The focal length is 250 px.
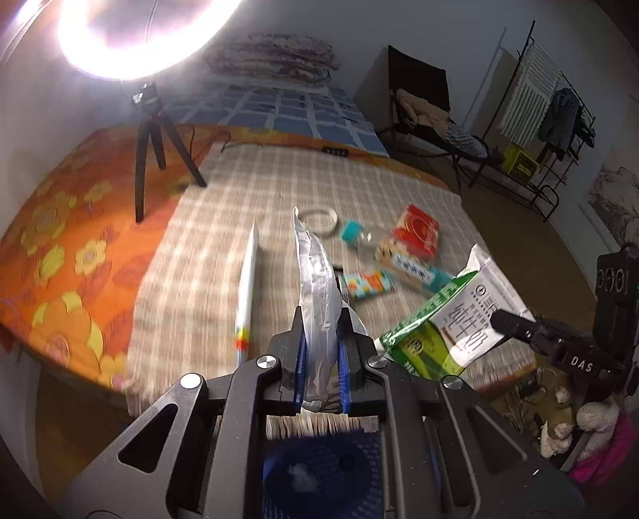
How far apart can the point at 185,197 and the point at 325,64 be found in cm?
115.7

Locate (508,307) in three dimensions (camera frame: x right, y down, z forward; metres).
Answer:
(0.161, 0.047, 0.162)

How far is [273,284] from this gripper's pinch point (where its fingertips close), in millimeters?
172

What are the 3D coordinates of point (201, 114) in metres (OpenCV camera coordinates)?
(-0.403, -0.469, 0.669)

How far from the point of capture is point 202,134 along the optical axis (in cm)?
52.1

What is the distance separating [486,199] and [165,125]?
2.072 m

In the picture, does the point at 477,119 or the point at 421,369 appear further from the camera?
the point at 477,119

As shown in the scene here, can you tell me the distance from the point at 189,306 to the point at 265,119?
706 millimetres

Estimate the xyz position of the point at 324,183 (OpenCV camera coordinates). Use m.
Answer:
(0.008, -0.135, 0.469)

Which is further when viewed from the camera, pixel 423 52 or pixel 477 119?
pixel 477 119

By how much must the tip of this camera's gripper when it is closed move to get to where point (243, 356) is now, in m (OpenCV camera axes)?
(-0.067, 0.056, 0.066)

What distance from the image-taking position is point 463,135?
964 millimetres

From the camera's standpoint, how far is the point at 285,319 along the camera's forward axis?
26.8cm

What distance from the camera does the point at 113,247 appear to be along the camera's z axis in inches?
10.40

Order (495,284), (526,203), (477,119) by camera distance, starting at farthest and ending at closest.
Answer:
(526,203), (477,119), (495,284)

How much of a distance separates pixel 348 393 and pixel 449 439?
1.40 inches

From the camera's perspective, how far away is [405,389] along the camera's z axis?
0.063 metres

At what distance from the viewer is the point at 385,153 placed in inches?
29.47

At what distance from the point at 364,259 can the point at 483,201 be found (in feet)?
5.701

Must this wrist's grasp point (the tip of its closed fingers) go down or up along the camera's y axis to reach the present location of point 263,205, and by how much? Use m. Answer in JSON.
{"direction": "up", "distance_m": 0.112}

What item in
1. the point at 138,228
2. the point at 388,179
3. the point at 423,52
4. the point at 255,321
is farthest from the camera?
the point at 423,52

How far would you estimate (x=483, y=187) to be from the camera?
69.87 inches

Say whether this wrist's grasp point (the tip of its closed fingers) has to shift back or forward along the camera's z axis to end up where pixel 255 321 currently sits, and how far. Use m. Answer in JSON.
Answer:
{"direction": "forward", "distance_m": 0.127}

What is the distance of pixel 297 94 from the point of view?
1.075 m

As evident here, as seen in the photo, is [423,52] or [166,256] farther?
[423,52]

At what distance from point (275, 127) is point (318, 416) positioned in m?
0.749

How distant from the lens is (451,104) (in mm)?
1619
